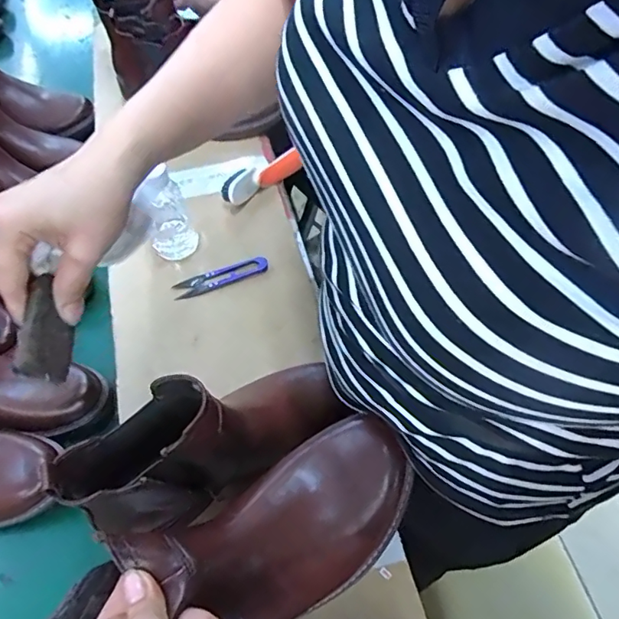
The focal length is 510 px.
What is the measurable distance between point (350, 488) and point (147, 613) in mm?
169

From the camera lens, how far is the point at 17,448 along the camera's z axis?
1.615 feet

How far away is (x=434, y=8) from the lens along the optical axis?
7.16 inches

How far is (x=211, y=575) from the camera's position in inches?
12.64

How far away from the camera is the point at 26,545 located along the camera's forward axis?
498 mm

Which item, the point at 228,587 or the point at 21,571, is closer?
the point at 228,587

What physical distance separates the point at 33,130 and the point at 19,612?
64.3 cm

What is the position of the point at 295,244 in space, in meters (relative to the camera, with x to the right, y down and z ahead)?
(-0.019, -0.086, 0.670)

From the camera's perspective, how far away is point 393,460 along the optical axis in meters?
0.380

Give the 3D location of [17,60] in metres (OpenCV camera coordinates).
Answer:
(-0.597, -0.509, 1.023)

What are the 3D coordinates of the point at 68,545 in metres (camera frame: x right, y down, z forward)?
(-0.240, 0.236, 0.494)

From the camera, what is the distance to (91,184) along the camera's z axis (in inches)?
12.15

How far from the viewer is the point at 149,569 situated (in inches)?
11.63

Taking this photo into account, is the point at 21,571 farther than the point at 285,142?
No

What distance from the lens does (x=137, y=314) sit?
24.02 inches

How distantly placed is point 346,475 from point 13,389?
14.19 inches

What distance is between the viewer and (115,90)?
2.813 ft

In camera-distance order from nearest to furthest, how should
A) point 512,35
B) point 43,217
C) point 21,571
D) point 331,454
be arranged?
point 512,35 → point 43,217 → point 331,454 → point 21,571

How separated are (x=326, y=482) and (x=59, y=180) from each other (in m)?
0.281

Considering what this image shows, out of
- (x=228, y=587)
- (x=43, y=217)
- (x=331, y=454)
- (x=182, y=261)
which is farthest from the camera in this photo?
(x=182, y=261)

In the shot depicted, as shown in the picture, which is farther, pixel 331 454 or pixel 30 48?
pixel 30 48

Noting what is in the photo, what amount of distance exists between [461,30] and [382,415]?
25.9 cm

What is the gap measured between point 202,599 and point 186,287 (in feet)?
1.270
